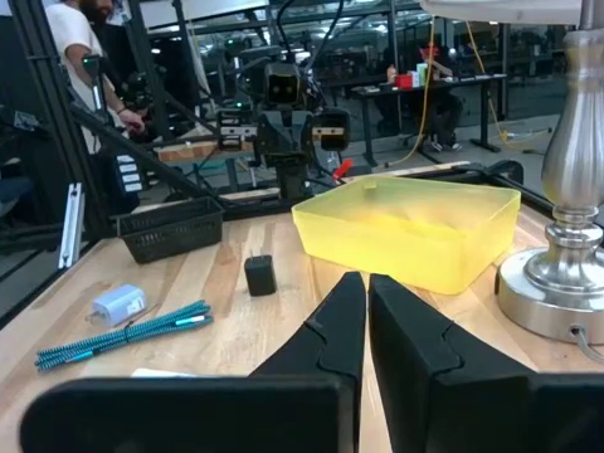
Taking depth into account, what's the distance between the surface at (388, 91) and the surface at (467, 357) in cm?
408.5
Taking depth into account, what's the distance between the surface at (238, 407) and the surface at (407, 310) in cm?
5.4
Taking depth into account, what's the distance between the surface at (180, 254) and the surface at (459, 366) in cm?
62.6
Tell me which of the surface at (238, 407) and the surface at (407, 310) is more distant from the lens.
surface at (407, 310)
